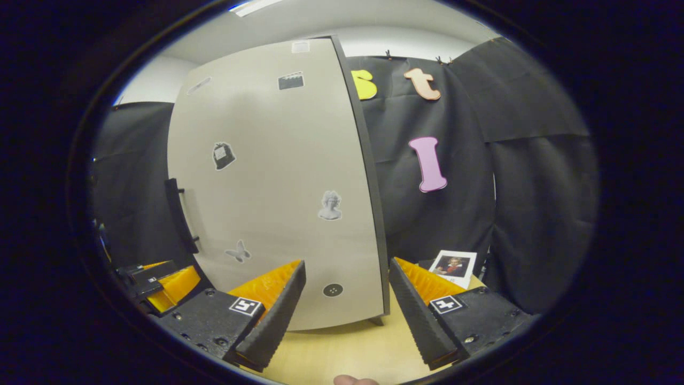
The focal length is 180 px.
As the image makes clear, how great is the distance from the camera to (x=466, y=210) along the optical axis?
0.69 m

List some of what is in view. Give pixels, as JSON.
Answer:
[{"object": "wooden table", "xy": [342, 347]}]

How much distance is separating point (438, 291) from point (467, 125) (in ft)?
3.08

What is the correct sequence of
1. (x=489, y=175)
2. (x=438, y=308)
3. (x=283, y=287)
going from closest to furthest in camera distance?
(x=438, y=308), (x=283, y=287), (x=489, y=175)

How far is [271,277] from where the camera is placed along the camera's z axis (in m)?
0.10

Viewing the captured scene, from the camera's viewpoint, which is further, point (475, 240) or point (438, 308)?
point (475, 240)

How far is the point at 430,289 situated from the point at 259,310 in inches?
3.89

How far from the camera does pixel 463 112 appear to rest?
2.055 feet

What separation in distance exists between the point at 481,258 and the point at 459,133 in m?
0.82

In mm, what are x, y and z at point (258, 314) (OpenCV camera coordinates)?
(-41, 64, 55)

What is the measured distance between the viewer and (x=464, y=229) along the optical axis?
2.298 feet

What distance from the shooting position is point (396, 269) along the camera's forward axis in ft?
0.40

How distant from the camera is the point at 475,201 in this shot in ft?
2.23

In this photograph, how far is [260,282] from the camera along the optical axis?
0.307ft

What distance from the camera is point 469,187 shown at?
0.67m

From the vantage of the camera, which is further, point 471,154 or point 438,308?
point 471,154

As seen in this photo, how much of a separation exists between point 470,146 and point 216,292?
98.2 centimetres

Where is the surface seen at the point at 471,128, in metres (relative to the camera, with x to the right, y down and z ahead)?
(0.665, -0.402, 0.637)
